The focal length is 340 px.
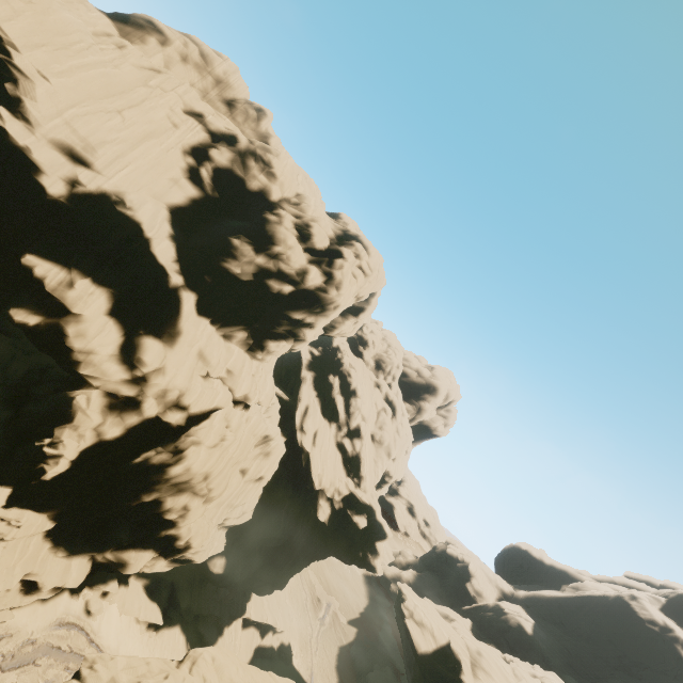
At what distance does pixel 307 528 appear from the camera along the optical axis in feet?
137

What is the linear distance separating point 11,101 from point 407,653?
68845 mm

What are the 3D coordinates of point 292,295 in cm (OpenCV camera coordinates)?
(-419, -400, 2945)

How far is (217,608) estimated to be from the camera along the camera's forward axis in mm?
37125

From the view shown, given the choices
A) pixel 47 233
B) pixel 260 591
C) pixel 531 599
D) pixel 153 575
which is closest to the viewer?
pixel 47 233

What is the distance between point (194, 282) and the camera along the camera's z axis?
2620cm

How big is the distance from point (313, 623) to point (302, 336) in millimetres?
52015

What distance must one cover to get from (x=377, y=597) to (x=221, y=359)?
68.8 meters

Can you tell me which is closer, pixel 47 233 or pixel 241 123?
pixel 47 233

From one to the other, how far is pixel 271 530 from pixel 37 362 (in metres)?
27.9

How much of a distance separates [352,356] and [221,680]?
41897 millimetres

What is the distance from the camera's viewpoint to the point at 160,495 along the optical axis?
80.6ft

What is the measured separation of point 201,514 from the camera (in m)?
27.1

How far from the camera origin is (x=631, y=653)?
54500 millimetres

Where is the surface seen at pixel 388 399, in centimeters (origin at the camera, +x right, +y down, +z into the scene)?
(797, 976, 5731)

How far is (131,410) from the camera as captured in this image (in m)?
22.2

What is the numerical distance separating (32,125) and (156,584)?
38667mm

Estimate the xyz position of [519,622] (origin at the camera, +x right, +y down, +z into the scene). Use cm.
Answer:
(3058, 4840, 5878)

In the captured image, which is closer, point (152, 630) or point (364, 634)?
point (152, 630)

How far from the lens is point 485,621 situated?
6062cm

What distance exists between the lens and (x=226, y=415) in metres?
26.0

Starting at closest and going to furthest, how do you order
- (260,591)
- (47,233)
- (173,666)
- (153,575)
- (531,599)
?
(173,666) < (47,233) < (153,575) < (260,591) < (531,599)
